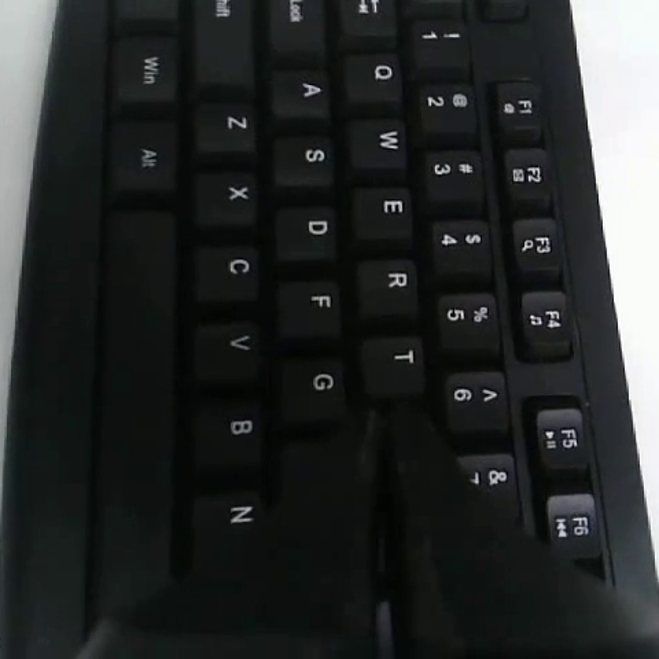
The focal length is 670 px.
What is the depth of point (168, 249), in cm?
16.1
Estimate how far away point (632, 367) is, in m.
0.19
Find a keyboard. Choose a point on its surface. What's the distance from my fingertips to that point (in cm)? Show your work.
Where the fingertips would meet: pixel (384, 492), depth ~ 12.0 cm
Keyboard: pixel (313, 212), depth ~ 16.6 cm
Forward = object depth - fingertip depth = 16.6 - 12.0 = 4.6 cm
Right of the fingertips ~ -1.7 cm
Down from the fingertips ~ -5.6 cm
Straight-line distance = sqrt(forward**2 + right**2 + down**2) = sqrt(4.6**2 + (-1.7)**2 + (-5.6)**2) = 7.4 cm
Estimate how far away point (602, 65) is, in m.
0.21
